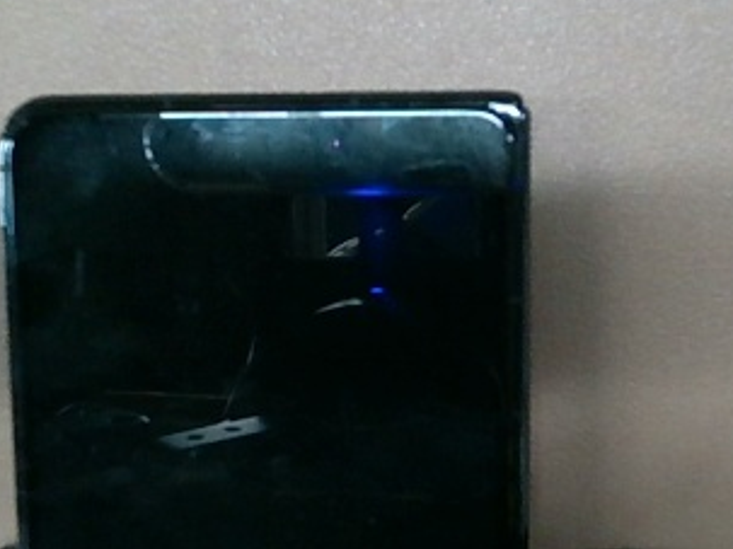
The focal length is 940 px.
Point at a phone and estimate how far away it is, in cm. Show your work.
Location: (267, 293)
Edges: (15, 441), (526, 441)
Apparent size = 526 − 15 = 511 px
Real size ≈ 6.4 cm
Distance from the camera = focal length × real size / apparent size = 940 × 6.4 / 511 = 11.8 cm
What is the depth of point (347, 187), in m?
0.11
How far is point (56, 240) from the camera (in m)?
0.12
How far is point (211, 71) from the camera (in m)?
0.13
